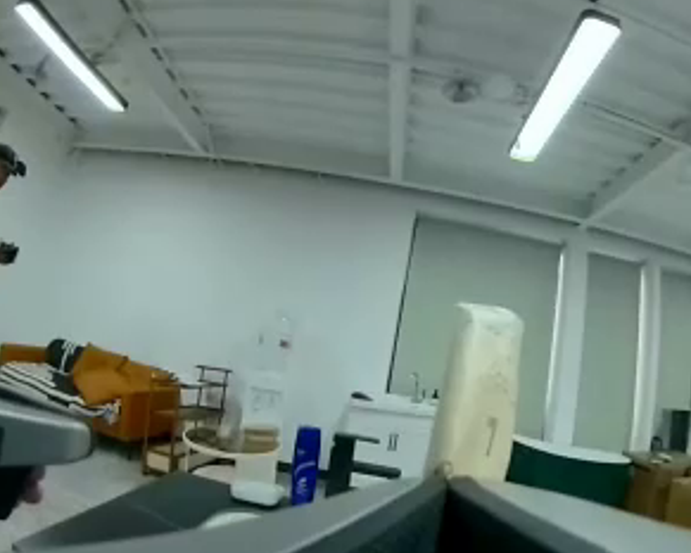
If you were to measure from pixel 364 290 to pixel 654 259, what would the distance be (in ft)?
10.636

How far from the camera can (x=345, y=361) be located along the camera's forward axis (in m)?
3.234

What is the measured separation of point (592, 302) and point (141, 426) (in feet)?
14.044

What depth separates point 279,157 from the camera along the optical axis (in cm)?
358.3

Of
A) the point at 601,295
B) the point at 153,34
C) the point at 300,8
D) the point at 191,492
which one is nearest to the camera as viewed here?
the point at 191,492

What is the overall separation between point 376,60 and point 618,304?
3.302 m

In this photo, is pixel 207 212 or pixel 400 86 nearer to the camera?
pixel 400 86

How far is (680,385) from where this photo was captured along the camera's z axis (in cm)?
272.4

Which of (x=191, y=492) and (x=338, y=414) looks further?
(x=338, y=414)

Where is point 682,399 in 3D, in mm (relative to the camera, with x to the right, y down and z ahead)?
(3651, 1374, 2685)

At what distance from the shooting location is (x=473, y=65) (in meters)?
1.990

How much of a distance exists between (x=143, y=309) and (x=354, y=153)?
2.607 meters

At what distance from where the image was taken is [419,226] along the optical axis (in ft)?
11.604

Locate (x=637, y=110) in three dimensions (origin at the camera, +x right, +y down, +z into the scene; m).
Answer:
(1.858, -1.176, 1.762)

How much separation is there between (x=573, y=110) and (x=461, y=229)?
1654mm

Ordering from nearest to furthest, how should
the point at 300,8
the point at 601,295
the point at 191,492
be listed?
the point at 191,492, the point at 300,8, the point at 601,295

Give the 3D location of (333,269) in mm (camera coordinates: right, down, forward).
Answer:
(-116, -68, 3473)

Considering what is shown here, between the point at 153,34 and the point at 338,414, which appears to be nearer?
the point at 153,34

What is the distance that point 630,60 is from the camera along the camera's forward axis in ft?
4.801

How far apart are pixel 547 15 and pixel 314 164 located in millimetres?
2440

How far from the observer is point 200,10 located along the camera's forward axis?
211.8cm

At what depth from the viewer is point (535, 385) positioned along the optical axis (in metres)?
3.015

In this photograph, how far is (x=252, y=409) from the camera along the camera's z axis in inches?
107.11
